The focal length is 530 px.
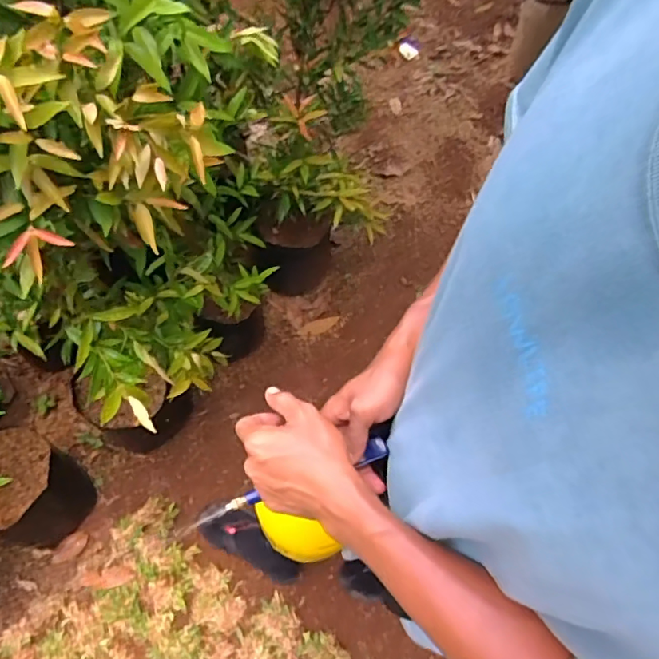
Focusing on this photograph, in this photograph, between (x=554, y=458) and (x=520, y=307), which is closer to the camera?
(x=554, y=458)

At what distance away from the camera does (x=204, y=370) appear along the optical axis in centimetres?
86.0

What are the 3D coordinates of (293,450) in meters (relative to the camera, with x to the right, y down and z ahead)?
(-0.029, 0.097, 0.418)

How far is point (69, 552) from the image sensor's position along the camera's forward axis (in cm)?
118.6

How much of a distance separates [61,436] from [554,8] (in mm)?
2078

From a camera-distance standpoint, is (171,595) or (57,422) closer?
(171,595)

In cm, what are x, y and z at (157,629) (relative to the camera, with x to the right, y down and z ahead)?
(-38.1, 66.4, 111.5)

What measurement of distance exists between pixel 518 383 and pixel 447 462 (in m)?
0.115

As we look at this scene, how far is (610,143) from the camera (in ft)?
0.728

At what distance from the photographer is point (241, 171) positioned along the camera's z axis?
1.202 metres

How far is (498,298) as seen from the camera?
28.8 centimetres

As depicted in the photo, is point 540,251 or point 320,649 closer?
point 540,251

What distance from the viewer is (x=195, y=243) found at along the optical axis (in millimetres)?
1187

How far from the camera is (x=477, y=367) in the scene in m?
0.323

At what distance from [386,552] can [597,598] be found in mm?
177

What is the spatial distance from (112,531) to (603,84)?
1309 millimetres

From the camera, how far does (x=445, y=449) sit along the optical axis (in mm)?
375

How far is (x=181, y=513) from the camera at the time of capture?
1256 mm

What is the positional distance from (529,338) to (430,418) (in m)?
0.152

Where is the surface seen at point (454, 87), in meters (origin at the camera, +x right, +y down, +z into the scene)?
(0.474, -0.924, 2.176)

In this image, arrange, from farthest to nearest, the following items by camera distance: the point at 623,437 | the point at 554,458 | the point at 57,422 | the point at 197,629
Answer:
the point at 57,422, the point at 197,629, the point at 554,458, the point at 623,437

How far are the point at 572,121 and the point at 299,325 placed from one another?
1.339 metres

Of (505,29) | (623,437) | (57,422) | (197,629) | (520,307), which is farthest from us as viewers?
(505,29)
